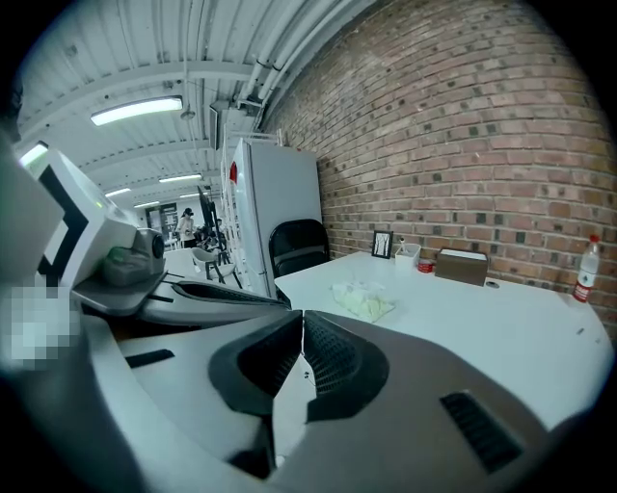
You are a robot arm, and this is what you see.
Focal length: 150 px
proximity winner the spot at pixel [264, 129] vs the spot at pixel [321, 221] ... The spot at pixel [321, 221]
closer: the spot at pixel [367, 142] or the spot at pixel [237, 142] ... The spot at pixel [367, 142]
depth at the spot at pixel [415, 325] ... 27.8 cm
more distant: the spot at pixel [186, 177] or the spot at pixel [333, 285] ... The spot at pixel [186, 177]
